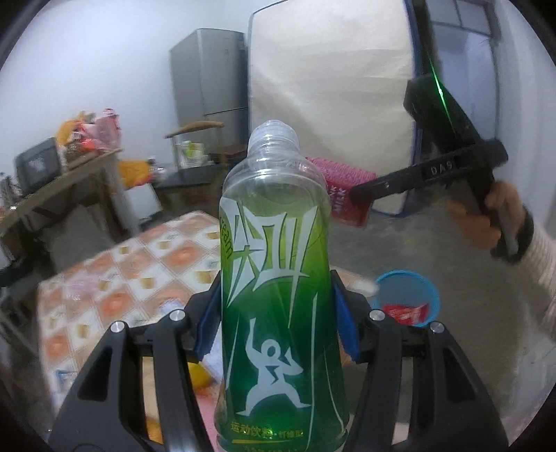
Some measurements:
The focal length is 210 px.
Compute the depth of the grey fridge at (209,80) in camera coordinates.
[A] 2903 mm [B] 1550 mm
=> B
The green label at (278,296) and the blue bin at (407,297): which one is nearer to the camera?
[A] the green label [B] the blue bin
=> A
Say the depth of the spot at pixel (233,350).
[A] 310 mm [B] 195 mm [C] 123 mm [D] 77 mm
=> D
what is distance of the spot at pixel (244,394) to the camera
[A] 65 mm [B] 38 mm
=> A
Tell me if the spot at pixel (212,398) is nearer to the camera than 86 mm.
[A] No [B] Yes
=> A
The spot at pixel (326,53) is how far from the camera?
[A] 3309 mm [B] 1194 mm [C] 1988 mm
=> B
